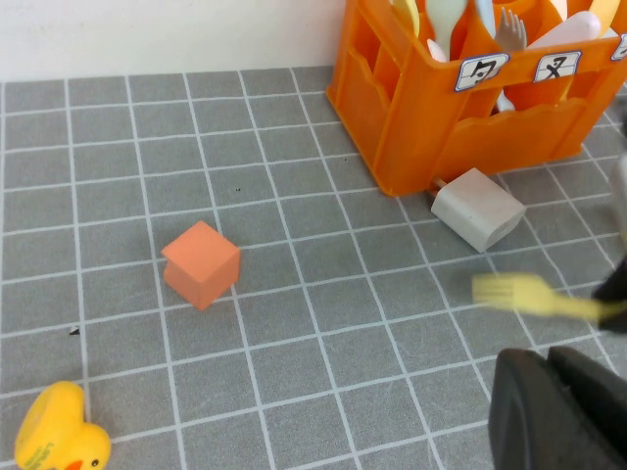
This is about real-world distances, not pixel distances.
**Question:** How far is the spot at pixel (x=292, y=100) located from the spot at pixel (x=612, y=118)?
**Answer:** 12.8 in

**Question:** Could you estimate how far the spot at pixel (x=292, y=100) is from the camera?
**Answer:** 21.3 in

**Question:** Is the spot at pixel (x=241, y=321) more distant from the camera than 32 in?
**Answer:** nope

